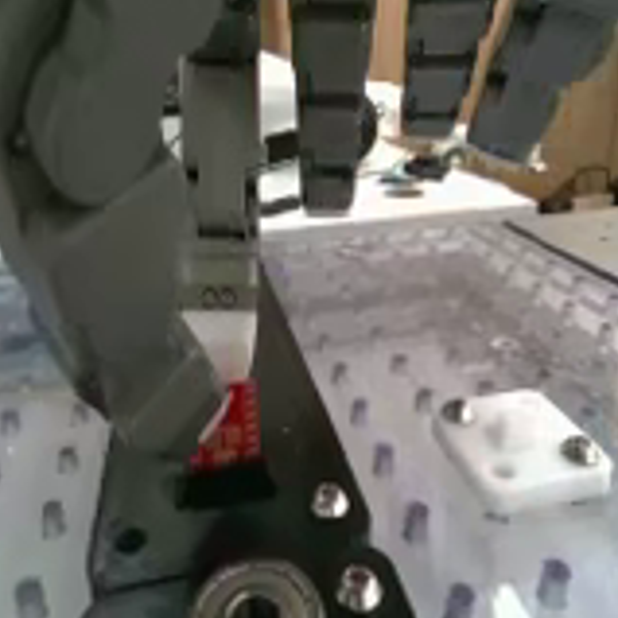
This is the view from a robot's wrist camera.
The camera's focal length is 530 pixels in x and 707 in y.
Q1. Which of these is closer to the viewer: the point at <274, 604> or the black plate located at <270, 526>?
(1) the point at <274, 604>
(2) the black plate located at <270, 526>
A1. 1

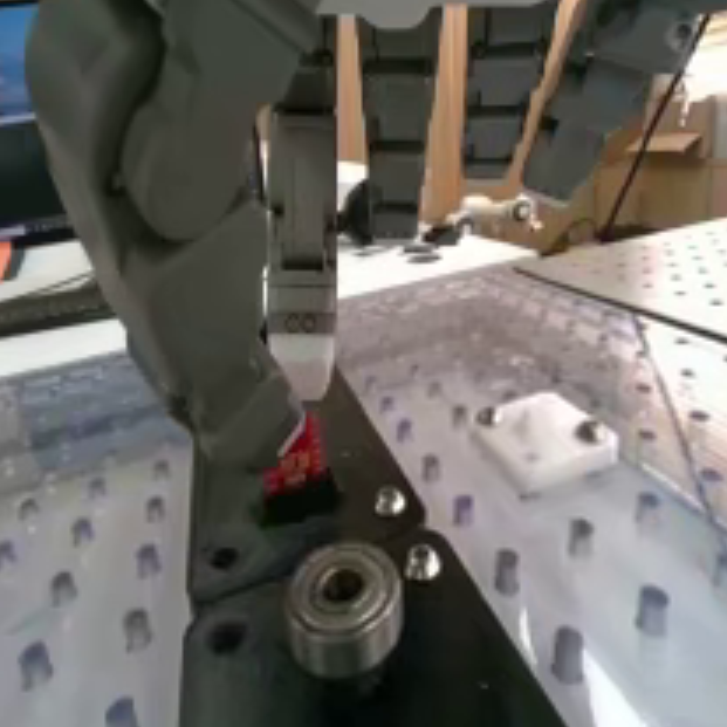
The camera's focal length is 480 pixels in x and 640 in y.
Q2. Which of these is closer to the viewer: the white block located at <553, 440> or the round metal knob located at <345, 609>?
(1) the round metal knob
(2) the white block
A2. 1

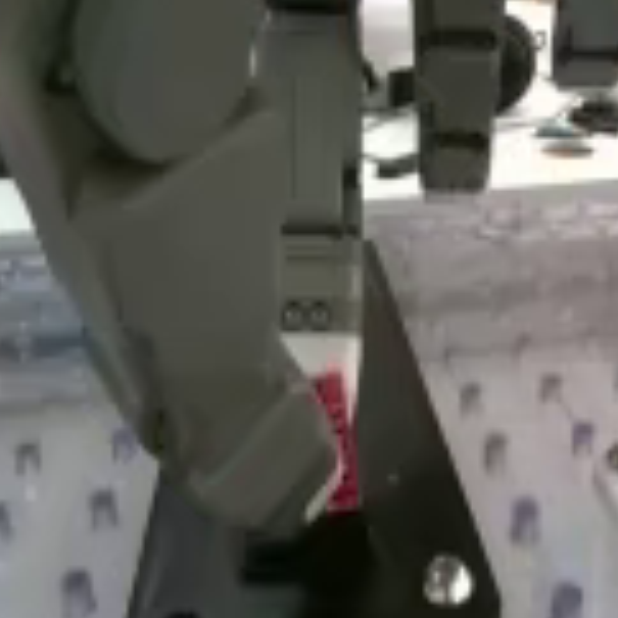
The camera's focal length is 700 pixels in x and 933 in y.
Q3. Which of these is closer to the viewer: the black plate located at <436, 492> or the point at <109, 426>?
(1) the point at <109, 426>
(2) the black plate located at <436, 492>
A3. 2

